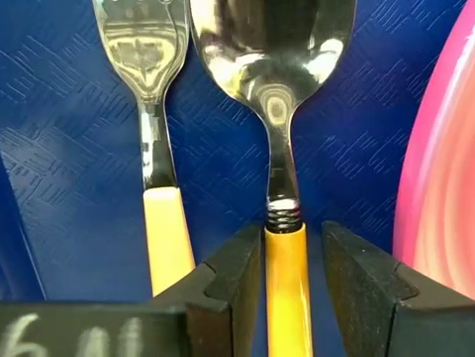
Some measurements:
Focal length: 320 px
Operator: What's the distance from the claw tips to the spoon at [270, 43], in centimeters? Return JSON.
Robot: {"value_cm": 6.2}
